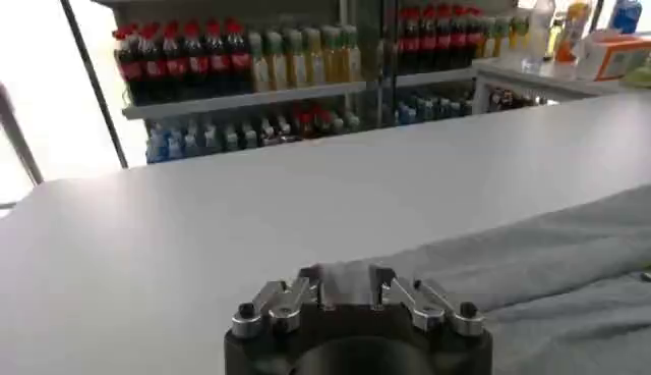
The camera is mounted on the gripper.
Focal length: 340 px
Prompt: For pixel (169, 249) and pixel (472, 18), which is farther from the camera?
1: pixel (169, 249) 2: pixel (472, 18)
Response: 2: pixel (472, 18)

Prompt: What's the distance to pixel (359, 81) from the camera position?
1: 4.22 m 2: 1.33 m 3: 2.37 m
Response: 2: 1.33 m

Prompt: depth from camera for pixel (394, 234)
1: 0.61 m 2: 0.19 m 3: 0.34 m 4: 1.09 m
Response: 3: 0.34 m

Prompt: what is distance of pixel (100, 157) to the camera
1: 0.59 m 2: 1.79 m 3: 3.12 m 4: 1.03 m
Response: 2: 1.79 m

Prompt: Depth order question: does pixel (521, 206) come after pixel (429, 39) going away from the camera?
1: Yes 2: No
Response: 2: No

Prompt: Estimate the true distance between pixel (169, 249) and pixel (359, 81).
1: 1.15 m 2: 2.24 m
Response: 1: 1.15 m

